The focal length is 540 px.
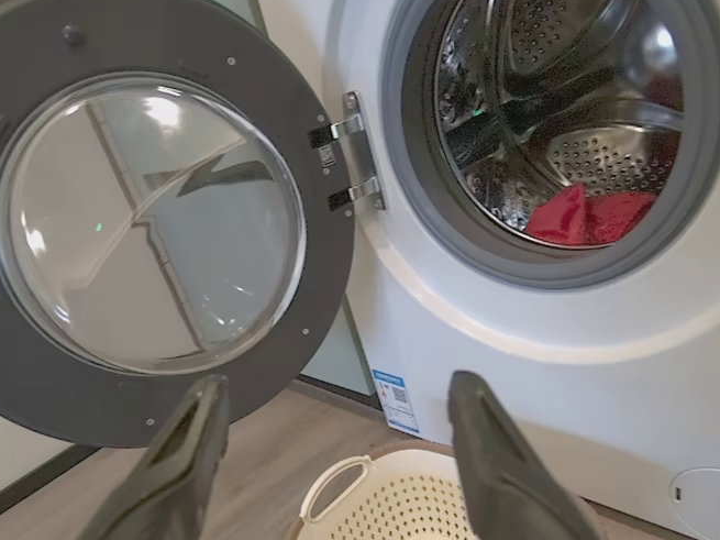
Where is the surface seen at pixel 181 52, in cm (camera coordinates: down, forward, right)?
(-20.3, 49.9, -16.6)

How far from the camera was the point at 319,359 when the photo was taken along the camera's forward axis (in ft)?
3.110

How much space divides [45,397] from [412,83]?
49.3 centimetres

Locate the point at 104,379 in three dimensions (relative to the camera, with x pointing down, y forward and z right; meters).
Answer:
(0.110, 0.518, -0.256)

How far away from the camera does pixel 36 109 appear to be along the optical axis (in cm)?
44.5

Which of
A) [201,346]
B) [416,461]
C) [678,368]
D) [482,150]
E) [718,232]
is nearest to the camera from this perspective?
[718,232]

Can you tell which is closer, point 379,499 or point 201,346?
point 201,346

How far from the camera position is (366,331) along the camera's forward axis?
80.2 centimetres

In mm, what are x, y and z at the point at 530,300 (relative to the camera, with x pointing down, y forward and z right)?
(34, 594, 186)

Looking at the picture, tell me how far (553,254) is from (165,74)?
16.79 inches

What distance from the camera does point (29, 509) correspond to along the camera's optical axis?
0.995 meters

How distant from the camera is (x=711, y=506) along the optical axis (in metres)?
0.538

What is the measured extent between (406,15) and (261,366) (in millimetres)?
404

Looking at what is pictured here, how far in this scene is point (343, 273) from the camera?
663 millimetres

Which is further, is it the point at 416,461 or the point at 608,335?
the point at 416,461

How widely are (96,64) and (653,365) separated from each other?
22.70 inches

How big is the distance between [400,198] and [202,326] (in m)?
0.274

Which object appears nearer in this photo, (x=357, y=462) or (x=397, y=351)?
(x=357, y=462)

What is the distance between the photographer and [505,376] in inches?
25.62

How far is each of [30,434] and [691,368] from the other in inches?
46.26

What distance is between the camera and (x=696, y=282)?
46.6cm

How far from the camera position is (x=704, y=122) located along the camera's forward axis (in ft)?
1.339

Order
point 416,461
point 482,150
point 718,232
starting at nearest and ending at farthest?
point 718,232 → point 416,461 → point 482,150
